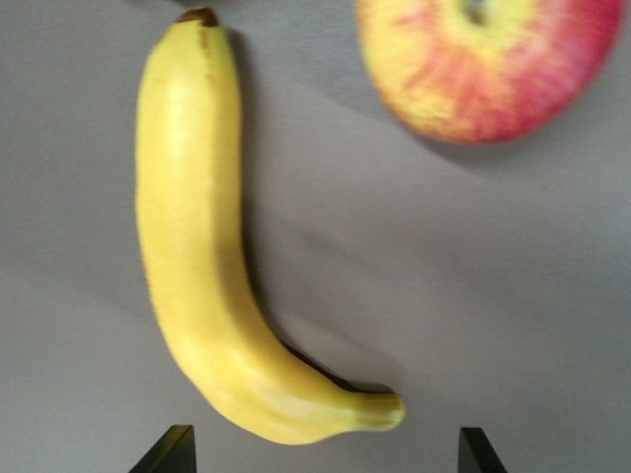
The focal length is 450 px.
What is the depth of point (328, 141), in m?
0.190
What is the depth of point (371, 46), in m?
0.121
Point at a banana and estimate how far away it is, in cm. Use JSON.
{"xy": [197, 253], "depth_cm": 17.8}
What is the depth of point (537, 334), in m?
0.201
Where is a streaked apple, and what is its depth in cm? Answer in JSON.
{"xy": [491, 65], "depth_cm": 11.5}
